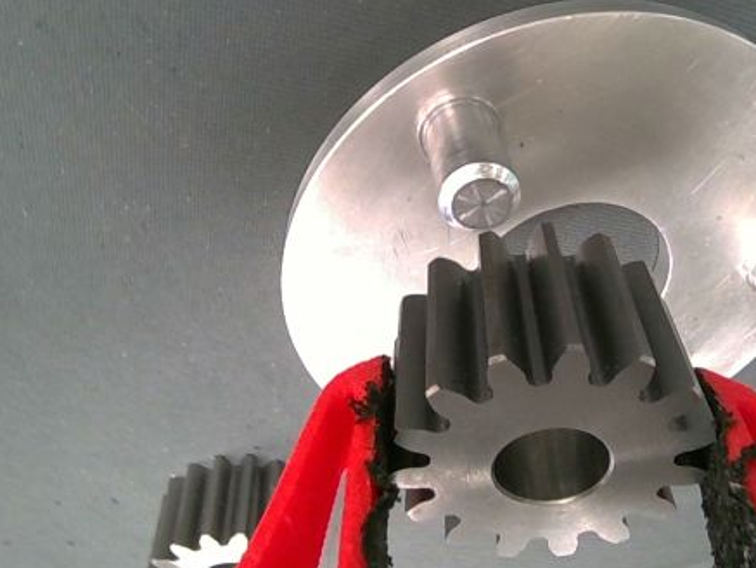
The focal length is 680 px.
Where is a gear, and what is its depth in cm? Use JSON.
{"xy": [552, 400], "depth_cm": 7.9}
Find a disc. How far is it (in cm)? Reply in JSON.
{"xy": [640, 106], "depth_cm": 13.8}
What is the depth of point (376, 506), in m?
0.074
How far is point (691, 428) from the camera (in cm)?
8.3
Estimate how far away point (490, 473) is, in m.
0.086
